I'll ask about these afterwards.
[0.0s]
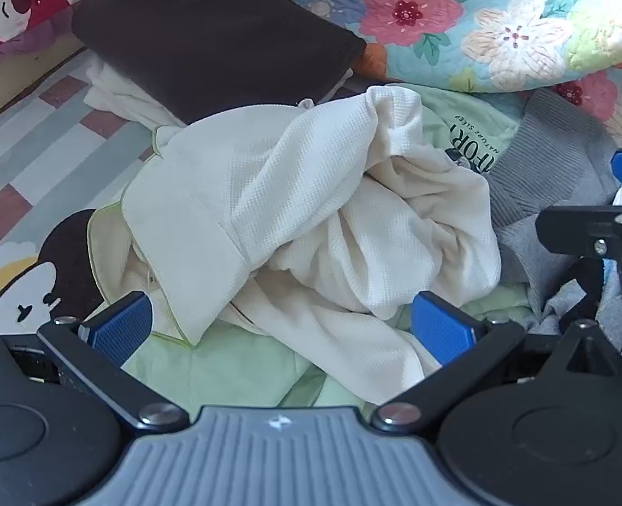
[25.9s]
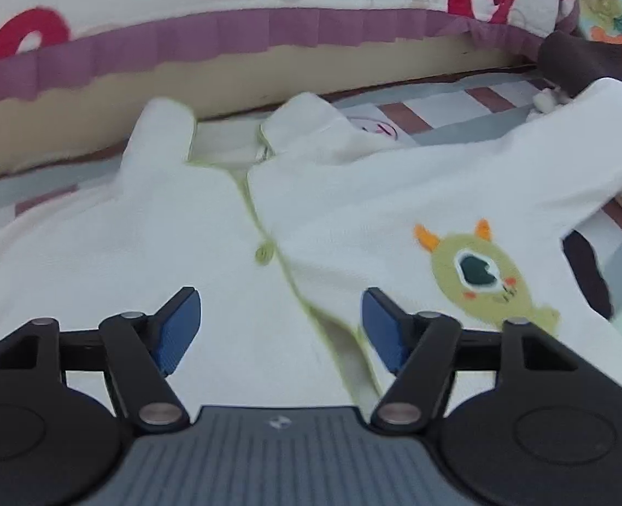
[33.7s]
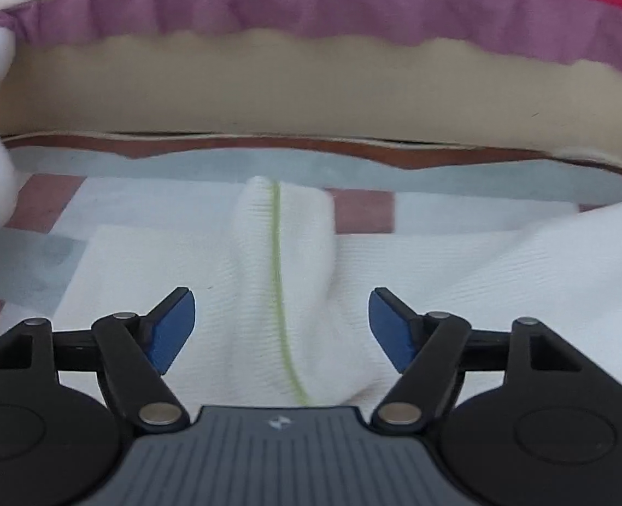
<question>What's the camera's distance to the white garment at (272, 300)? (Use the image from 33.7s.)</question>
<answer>191 mm</answer>
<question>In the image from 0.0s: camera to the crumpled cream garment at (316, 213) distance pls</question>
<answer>314 mm</answer>
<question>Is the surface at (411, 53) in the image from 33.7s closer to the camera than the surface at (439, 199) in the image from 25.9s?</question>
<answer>yes</answer>
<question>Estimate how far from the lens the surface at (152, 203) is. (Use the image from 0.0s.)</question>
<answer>305 mm</answer>
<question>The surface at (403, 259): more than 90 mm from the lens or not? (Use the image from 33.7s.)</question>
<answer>yes</answer>
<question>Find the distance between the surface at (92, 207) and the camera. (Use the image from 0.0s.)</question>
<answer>425 mm</answer>
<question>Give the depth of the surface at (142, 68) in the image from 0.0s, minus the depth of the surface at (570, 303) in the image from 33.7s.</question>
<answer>211 mm</answer>
